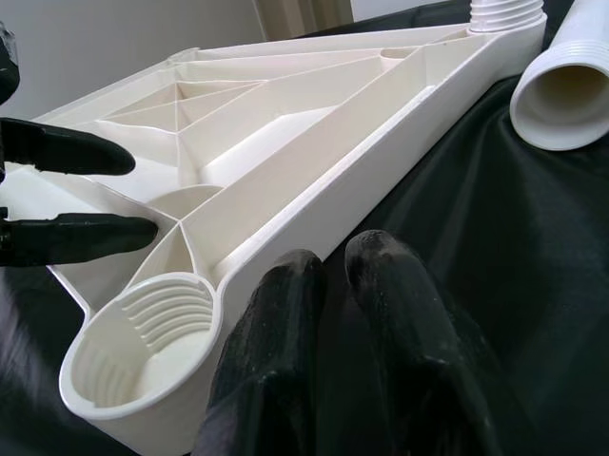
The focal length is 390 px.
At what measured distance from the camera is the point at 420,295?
2.57 inches

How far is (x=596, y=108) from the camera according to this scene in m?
0.19

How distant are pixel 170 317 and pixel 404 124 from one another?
14.0 centimetres

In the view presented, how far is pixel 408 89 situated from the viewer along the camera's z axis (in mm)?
262

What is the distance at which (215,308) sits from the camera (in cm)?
11.4

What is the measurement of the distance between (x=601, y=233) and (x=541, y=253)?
0.079ft

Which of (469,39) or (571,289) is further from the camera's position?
(469,39)

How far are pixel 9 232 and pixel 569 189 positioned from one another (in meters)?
0.24

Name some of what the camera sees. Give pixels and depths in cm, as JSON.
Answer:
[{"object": "empty socket", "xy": [144, 351], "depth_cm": 13.2}]

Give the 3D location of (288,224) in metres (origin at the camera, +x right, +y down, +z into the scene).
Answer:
(-0.006, 0.001, 0.142)

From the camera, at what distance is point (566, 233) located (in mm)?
154

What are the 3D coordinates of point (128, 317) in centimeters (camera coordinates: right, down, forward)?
(-5.7, 3.1, 12.5)

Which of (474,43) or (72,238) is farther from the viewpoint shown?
(474,43)

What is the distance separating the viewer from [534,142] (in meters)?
0.20

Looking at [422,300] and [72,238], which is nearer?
[422,300]

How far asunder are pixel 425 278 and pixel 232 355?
37 mm

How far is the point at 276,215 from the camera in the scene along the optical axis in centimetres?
18.5

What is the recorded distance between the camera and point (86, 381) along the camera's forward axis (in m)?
0.11
